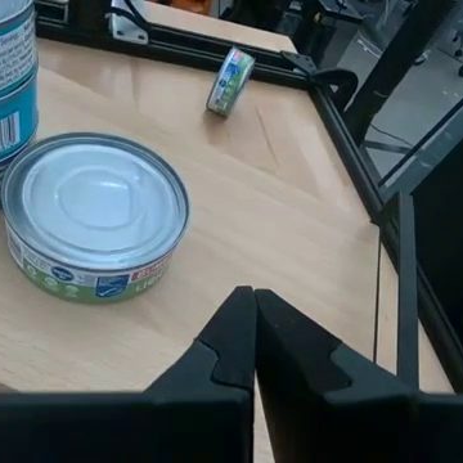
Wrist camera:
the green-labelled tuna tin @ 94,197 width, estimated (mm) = 79
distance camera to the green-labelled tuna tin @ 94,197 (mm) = 194
